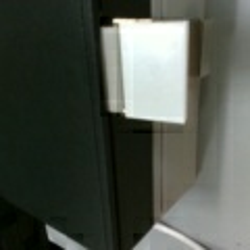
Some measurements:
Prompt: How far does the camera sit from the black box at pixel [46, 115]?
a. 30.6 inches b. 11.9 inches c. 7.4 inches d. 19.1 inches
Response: c. 7.4 inches

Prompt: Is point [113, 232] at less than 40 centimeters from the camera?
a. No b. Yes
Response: b. Yes

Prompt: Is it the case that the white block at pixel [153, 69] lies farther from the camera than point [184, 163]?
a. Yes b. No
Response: b. No

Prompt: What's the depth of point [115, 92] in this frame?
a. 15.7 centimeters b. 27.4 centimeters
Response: a. 15.7 centimeters

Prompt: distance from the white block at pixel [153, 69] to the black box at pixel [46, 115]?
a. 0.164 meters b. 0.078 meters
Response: b. 0.078 meters

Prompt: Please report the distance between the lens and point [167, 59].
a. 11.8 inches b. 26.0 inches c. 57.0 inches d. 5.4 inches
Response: d. 5.4 inches

